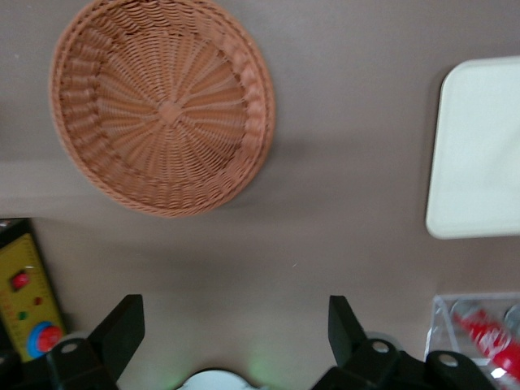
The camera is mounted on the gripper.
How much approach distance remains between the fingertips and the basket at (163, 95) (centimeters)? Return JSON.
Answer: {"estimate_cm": 31.6}
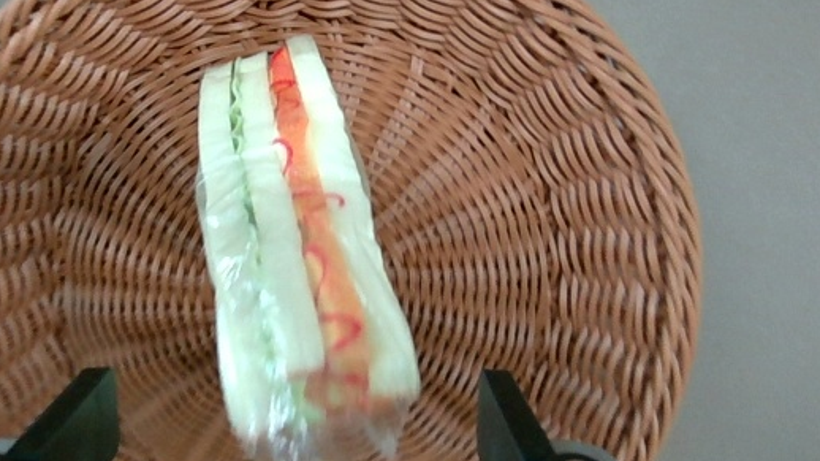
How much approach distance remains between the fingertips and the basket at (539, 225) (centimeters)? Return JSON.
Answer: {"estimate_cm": 10.7}
